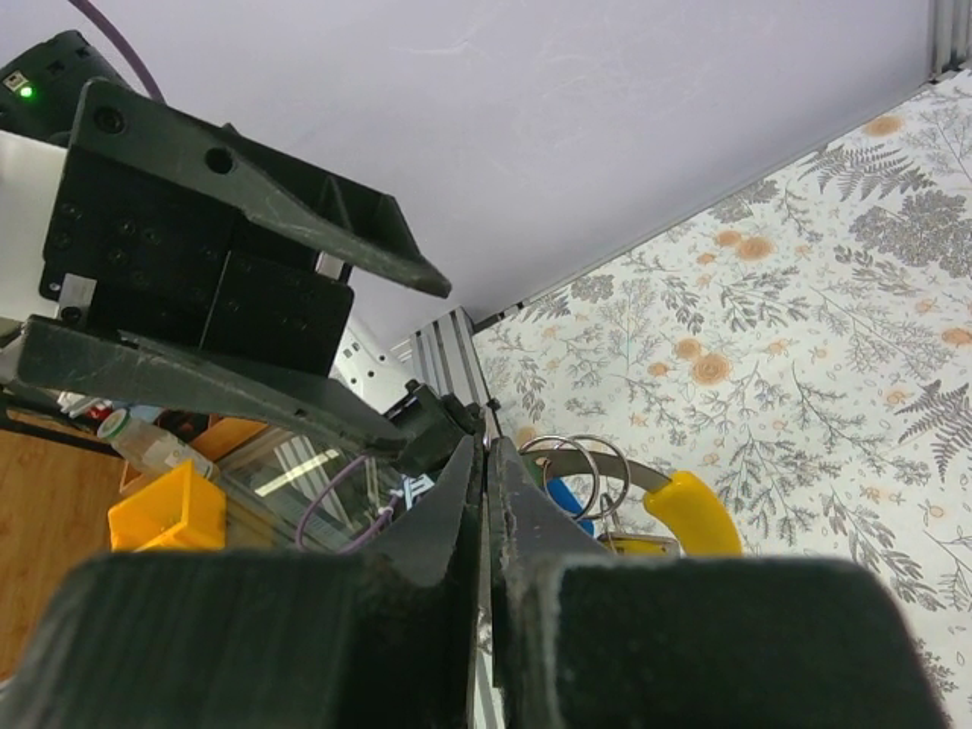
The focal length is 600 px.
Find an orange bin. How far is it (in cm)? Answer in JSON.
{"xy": [184, 520], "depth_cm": 72.8}
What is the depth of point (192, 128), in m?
0.177
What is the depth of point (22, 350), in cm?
18.3
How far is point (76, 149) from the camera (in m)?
0.179
